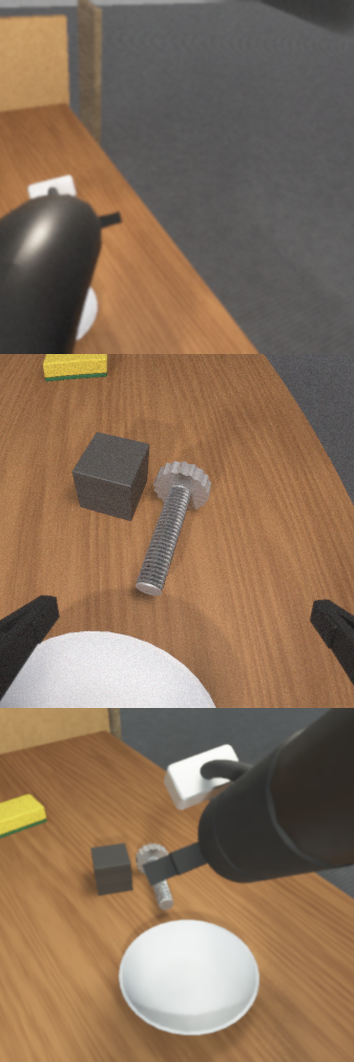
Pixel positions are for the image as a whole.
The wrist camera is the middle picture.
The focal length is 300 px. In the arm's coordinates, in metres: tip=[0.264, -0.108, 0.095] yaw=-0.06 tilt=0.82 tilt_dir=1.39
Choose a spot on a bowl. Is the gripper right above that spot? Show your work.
Bowl: pixel (104, 698)
Spot straight below the gripper: (164, 652)
Gap right in the image ≈ -0.037 m
Gap up in the image ≈ -0.033 m
Image right, in the arm's axes = (cos(yaw), sin(yaw)) = (cos(-0.06), sin(-0.06)) = (0.998, -0.060)
Image up, in the arm's axes = (-sin(yaw), cos(yaw)) = (0.060, 0.998)
Move = gap right × image right + gap up × image up = -0.037 × (0.998, -0.060) + (-0.033) × (0.060, 0.998) = (-0.039, -0.031) m
Goal = tip + move = (0.264, -0.108) + (-0.039, -0.031) = (0.225, -0.139) m
Distance to move = √((-0.039)² + (-0.031)²) = 0.050 m
Lined up (within 0.02 m)? 0.050 ≥ 0.02, so no
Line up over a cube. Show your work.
Cube: pixel (111, 475)
Spot straight below the gripper: (164, 652)
Gap right in the image ≈ -0.046 m
Gap up in the image ≈ 0.122 m
Image right, in the arm's axes = (cos(yaw), sin(yaw)) = (cos(-0.06), sin(-0.06)) = (0.998, -0.060)
Image up, in the arm's axes = (-sin(yaw), cos(yaw)) = (0.060, 0.998)
Move = gap right × image right + gap up × image up = -0.046 × (0.998, -0.060) + 0.122 × (0.060, 0.998) = (-0.039, 0.125) m
Goal = tip + move = (0.264, -0.108) + (-0.039, 0.125) = (0.225, 0.017) m
Distance to move = √((-0.039)² + 0.125²) = 0.131 m
Lined up before moving (within 0.02 m)? 0.131 ≥ 0.02, so no
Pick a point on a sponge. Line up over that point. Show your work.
Sponge: pixel (76, 361)
Spot straight below the gripper: (164, 652)
Gap right in the image ≈ -0.138 m
Gap up in the image ≈ 0.335 m
Image right, in the arm's axes = (cos(yaw), sin(yaw)) = (cos(-0.06), sin(-0.06)) = (0.998, -0.060)
Image up, in the arm's axes = (-sin(yaw), cos(yaw)) = (0.060, 0.998)
Move = gap right × image right + gap up × image up = -0.138 × (0.998, -0.060) + 0.335 × (0.060, 0.998) = (-0.118, 0.343) m
Goal = tip + move = (0.264, -0.108) + (-0.118, 0.343) = (0.146, 0.235) m
Distance to move = √((-0.118)² + 0.343²) = 0.363 m
Lined up before moving (within 0.02 m)? 0.363 ≥ 0.02, so no
